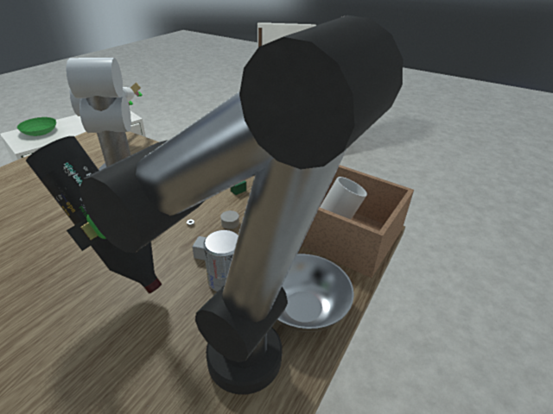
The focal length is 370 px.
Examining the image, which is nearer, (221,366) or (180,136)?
(180,136)

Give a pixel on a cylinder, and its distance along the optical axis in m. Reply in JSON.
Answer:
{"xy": [230, 219], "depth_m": 0.901}

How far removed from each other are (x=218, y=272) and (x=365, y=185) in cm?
42.8

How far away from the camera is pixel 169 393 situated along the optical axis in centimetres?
58.2

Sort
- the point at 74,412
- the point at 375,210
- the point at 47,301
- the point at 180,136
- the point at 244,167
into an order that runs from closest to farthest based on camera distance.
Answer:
the point at 244,167 → the point at 180,136 → the point at 74,412 → the point at 47,301 → the point at 375,210

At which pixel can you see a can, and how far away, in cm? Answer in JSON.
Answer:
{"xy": [219, 256], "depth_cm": 68.3}

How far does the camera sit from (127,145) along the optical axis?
3.354 feet

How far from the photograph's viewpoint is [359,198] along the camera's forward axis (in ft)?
2.65

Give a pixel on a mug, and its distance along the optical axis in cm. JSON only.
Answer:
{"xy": [344, 197], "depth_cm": 80.5}

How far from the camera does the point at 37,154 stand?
601mm

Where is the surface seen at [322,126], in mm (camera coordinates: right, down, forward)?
(33, -57, 261)

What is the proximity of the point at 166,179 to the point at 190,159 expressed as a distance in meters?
0.04

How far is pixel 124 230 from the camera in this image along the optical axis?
398mm

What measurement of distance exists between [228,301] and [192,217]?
482 mm

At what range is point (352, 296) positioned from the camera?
0.68m

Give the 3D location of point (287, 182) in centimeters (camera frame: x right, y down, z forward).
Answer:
(1.0, -2.2, 32.9)

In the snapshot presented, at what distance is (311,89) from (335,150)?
0.05 m

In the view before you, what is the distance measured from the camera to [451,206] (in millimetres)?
2354

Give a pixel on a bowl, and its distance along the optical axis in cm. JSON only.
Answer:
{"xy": [315, 294], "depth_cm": 74.5}

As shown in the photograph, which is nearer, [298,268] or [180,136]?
[180,136]

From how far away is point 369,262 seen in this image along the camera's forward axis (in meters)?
0.77
